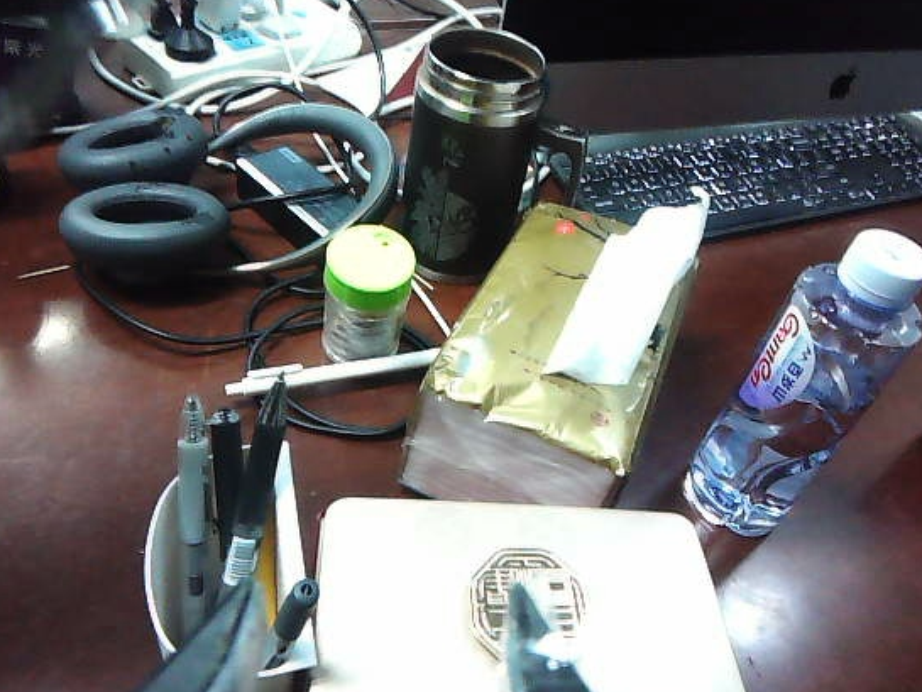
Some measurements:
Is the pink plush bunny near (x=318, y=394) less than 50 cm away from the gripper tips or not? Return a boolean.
No pink plush bunny in view, so I can't say.
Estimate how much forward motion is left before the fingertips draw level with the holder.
12.6 cm ahead.
